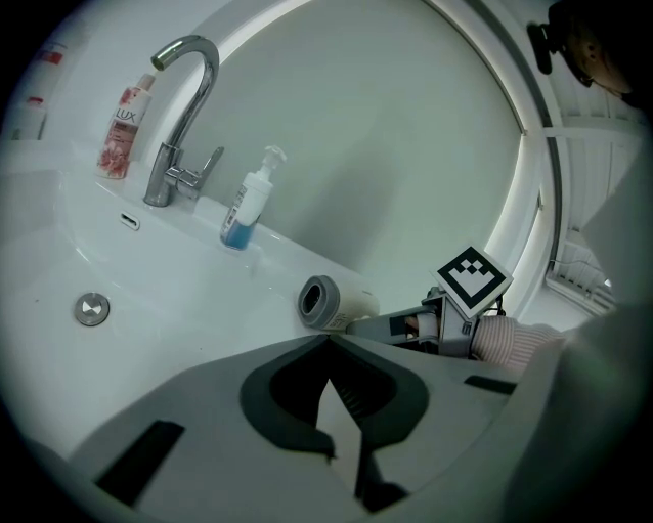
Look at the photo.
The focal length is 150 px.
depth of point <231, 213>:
213 mm
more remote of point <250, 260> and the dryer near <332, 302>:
point <250, 260>
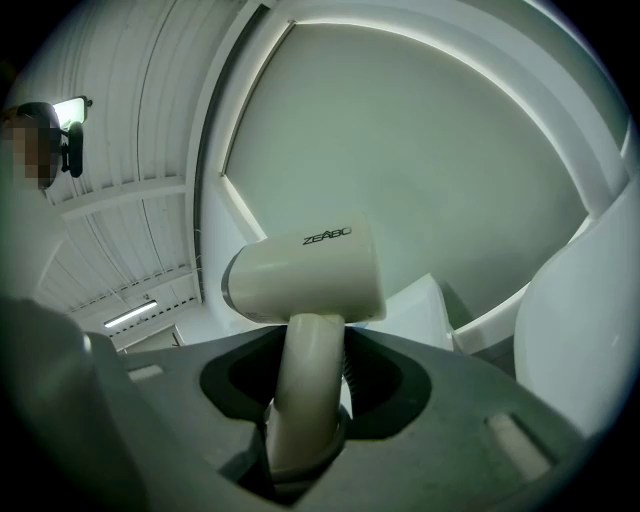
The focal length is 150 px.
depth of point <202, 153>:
1162 mm
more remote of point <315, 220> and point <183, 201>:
point <183, 201>
